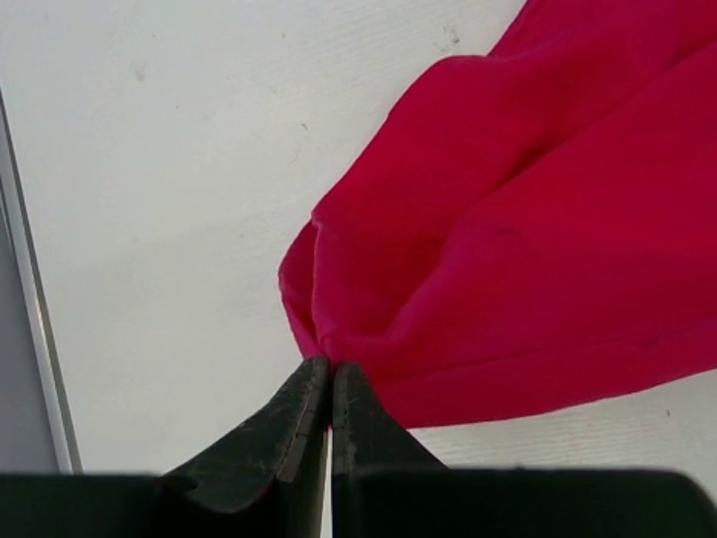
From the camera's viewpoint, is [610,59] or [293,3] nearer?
[610,59]

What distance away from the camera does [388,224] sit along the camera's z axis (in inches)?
12.06

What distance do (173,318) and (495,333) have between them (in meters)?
0.20

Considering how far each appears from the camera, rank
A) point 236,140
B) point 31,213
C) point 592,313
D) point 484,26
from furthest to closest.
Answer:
point 31,213
point 236,140
point 484,26
point 592,313

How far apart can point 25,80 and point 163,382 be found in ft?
0.72

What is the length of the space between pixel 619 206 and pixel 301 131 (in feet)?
0.59

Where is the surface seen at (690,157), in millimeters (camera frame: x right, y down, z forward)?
(156, -52, 283)

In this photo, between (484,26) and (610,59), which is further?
(484,26)

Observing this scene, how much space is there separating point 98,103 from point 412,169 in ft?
0.71

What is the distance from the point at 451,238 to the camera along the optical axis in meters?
0.30

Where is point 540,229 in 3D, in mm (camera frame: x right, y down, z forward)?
(87, -19, 287)

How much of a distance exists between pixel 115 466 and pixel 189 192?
0.18 meters

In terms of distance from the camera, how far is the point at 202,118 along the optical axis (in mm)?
368

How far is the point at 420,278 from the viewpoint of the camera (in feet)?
0.98

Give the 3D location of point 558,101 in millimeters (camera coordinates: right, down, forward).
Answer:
(97, -81, 294)

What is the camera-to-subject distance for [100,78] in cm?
38.4

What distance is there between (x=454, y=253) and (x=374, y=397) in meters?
0.18

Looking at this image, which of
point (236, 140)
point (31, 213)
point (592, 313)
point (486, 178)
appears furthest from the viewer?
point (31, 213)

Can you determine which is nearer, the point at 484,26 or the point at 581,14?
the point at 581,14

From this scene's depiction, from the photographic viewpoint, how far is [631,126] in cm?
28.5

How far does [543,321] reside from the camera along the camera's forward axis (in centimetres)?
27.8

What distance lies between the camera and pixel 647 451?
307 millimetres

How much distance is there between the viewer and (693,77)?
279 millimetres
